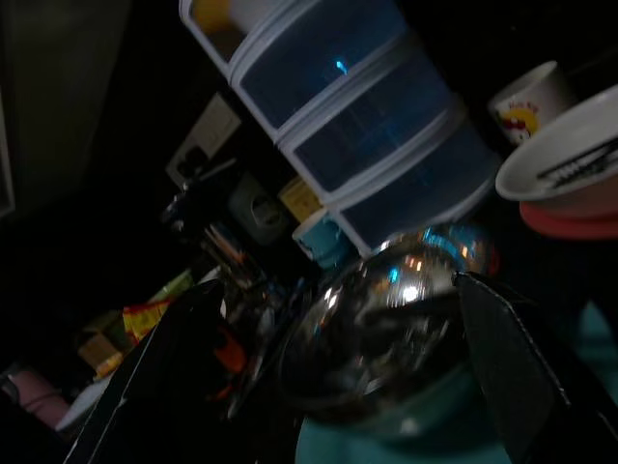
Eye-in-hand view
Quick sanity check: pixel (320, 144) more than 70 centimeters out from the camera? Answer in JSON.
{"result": false}
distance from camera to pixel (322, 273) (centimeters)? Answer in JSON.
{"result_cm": 68}
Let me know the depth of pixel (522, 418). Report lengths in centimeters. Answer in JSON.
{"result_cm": 7}
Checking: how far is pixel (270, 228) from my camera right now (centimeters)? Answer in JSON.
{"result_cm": 75}
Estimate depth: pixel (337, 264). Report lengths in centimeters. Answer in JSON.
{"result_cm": 66}
